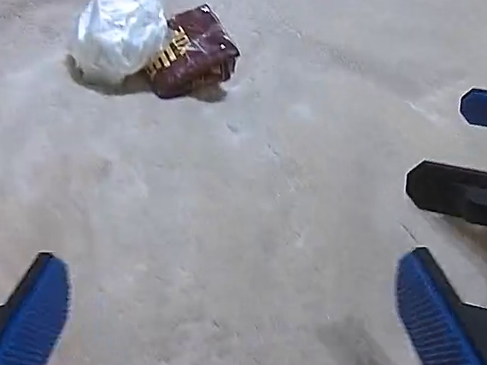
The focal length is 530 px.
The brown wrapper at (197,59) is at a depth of 30.3 cm.
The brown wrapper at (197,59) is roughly 5.2 cm across.
